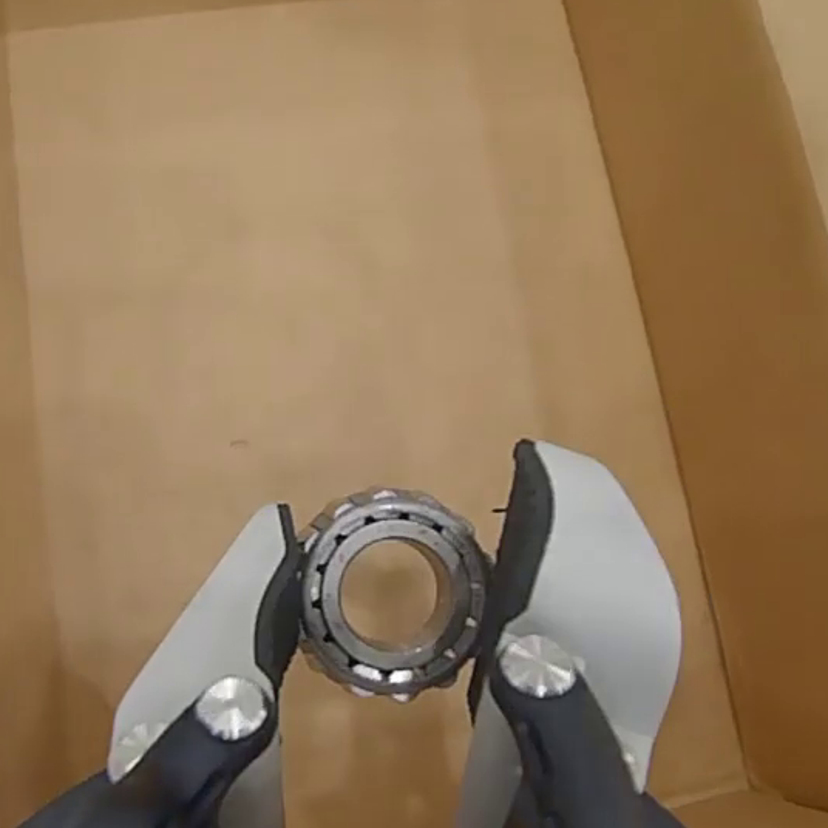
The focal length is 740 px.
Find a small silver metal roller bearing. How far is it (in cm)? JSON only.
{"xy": [374, 518], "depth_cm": 12.3}
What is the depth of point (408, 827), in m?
0.193
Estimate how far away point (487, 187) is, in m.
0.223
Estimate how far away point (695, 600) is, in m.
0.206
